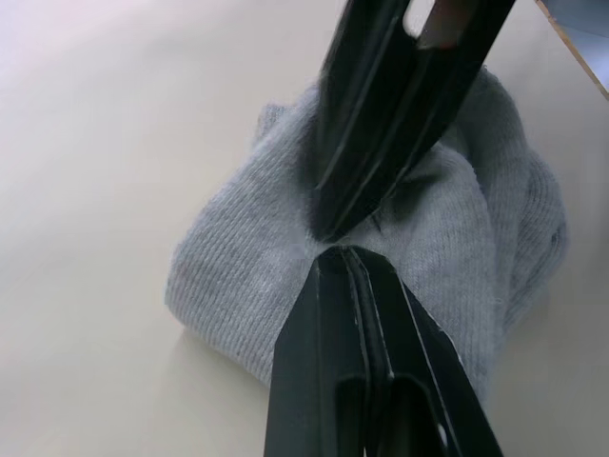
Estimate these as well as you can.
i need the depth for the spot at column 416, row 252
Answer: 0.091 m
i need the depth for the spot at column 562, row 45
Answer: 0.191 m
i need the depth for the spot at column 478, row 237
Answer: 0.086 m
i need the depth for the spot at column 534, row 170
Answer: 0.100 m
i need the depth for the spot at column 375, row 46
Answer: 0.078 m
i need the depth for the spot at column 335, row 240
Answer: 0.100 m
